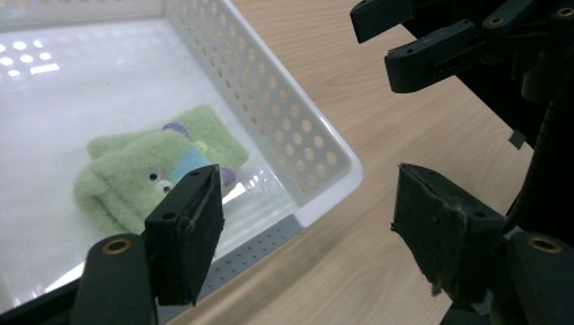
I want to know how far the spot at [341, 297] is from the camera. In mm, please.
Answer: 230 millimetres
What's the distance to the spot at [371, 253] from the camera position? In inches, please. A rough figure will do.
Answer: 10 inches
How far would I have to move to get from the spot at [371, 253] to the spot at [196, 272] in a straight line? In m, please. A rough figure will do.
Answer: 0.22 metres
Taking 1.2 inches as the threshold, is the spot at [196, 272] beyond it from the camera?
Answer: yep
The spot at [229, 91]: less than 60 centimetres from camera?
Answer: yep
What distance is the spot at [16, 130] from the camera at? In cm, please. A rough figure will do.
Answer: 21 centimetres
